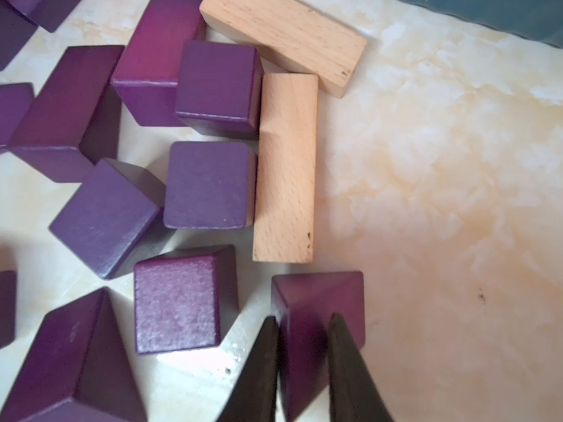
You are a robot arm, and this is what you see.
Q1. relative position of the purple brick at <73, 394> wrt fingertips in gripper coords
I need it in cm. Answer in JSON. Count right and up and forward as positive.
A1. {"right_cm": -7.7, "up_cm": -1.9, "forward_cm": -0.8}

